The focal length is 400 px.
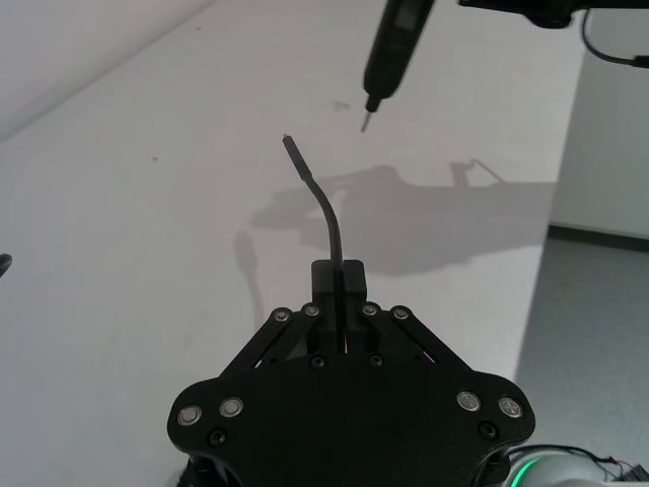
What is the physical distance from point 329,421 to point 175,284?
0.695 feet

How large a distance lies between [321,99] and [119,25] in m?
0.306

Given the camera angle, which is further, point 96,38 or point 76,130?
point 96,38

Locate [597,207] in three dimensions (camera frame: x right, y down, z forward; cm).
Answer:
(75.1, -11.2, 109.0)

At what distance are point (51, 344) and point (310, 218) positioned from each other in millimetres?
194

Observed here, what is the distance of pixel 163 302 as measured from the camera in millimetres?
270

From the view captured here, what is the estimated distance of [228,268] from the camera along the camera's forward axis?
0.284m

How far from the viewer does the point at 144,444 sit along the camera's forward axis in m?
0.213

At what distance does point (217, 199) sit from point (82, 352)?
0.147m

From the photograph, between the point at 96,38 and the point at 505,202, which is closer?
the point at 505,202

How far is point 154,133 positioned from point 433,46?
1.071 ft

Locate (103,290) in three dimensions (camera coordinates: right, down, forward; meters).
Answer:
(-0.156, 0.030, 0.281)

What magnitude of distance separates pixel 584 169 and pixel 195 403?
1.185m

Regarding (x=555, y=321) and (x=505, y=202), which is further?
(x=555, y=321)

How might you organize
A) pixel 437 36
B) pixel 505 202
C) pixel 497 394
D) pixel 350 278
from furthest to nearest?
1. pixel 437 36
2. pixel 505 202
3. pixel 350 278
4. pixel 497 394

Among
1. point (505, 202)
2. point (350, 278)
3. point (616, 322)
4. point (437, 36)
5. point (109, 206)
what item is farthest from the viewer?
point (616, 322)

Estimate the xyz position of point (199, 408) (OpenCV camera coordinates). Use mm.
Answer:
(-32, 40, 100)

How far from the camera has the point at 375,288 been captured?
0.263 m

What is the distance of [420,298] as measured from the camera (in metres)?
0.255

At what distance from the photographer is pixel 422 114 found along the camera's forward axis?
380 millimetres

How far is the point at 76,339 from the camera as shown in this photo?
25.8 cm

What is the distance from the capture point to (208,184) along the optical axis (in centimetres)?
34.3

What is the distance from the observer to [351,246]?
0.287 m
